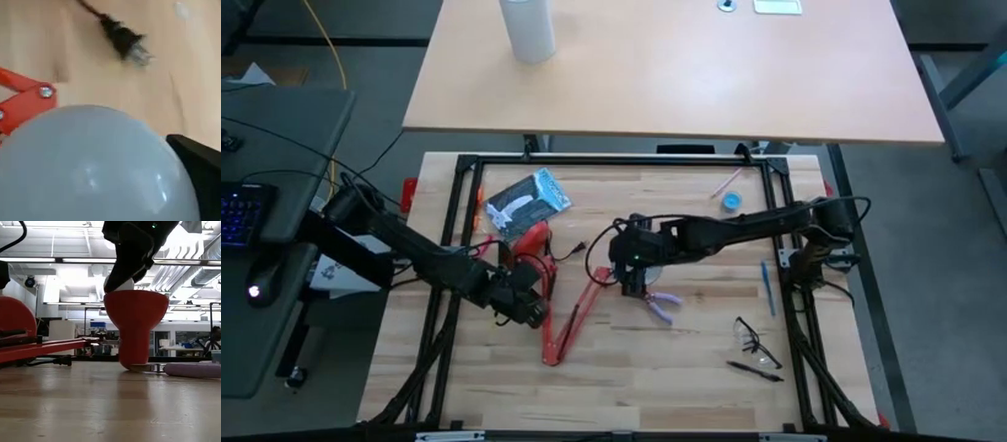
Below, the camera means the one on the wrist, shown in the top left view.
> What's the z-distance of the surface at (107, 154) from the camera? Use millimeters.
79 mm.
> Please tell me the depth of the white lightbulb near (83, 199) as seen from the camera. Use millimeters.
76 mm.
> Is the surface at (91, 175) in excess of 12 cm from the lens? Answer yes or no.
No.
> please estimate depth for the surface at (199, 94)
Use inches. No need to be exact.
12 in.
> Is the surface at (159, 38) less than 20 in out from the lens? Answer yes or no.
Yes.
